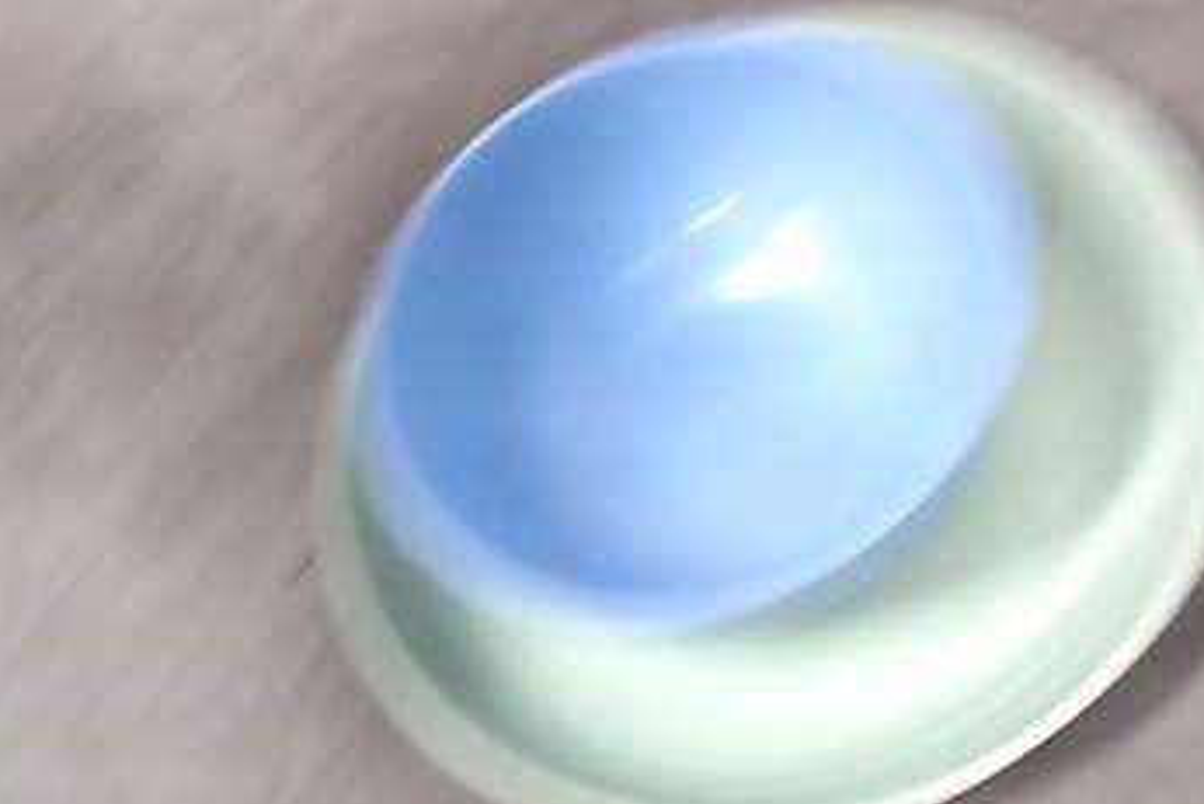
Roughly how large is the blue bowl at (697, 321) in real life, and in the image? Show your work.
True span ≈ 13.8 cm
Edge pixels: (363, 325), (1028, 325)
Span in the image = 1028 − 363 = 665 px
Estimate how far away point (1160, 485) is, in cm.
31.9
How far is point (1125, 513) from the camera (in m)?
0.323
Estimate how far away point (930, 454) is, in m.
0.327
